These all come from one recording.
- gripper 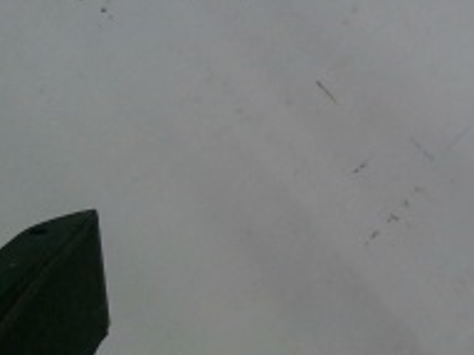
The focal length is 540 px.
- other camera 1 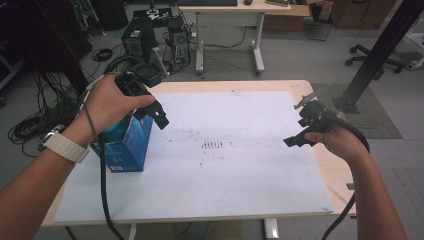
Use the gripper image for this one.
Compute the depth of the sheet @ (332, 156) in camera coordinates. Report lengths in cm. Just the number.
25
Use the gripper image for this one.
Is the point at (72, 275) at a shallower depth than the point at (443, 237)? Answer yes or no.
Yes
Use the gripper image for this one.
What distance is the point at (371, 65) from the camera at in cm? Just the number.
26
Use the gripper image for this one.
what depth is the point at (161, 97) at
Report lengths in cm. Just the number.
26
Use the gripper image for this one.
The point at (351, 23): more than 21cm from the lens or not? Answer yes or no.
Yes
